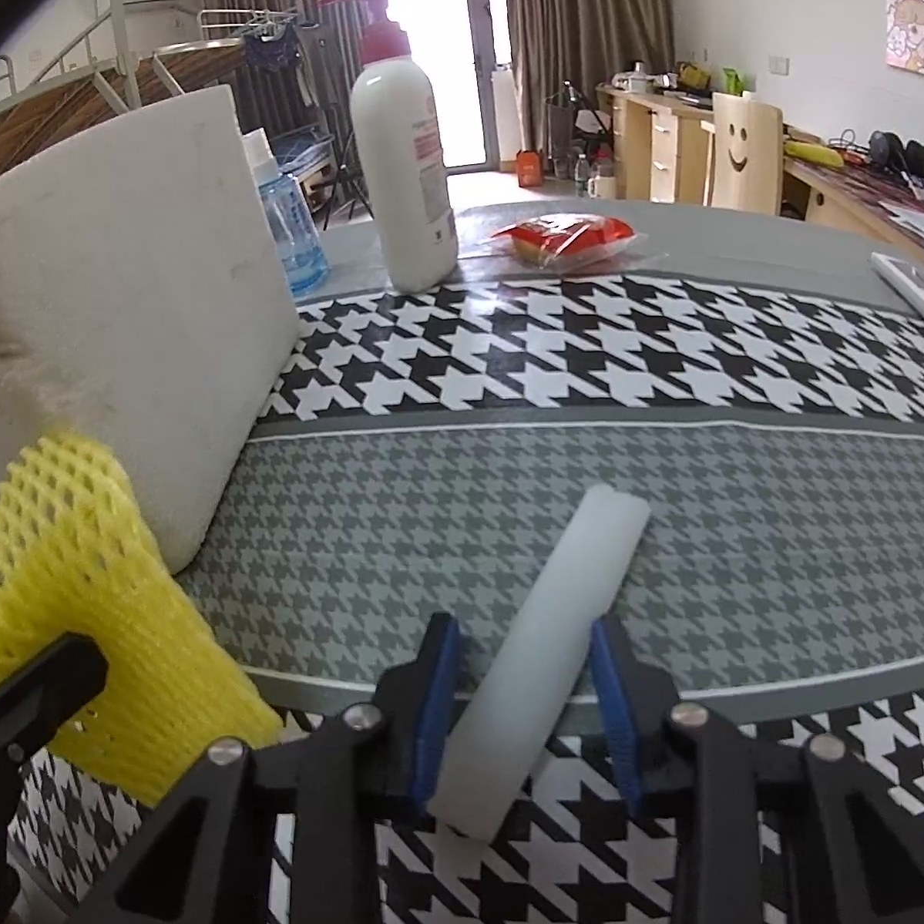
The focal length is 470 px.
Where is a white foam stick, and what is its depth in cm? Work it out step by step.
Position in the image: (562, 621)
Opposite edges: (503, 640), (576, 680)
Apparent size = sqrt((576 - 503)^2 + (680 - 640)^2) = 83 px
Physical size: about 2.2 cm
Distance = focal length * physical size / apparent size = 470 * 2.2 / 83 = 12.5 cm
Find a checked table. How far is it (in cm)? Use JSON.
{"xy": [678, 367], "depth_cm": 20.1}
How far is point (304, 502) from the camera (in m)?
0.170
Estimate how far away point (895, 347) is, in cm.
21.3
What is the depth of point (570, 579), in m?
0.135
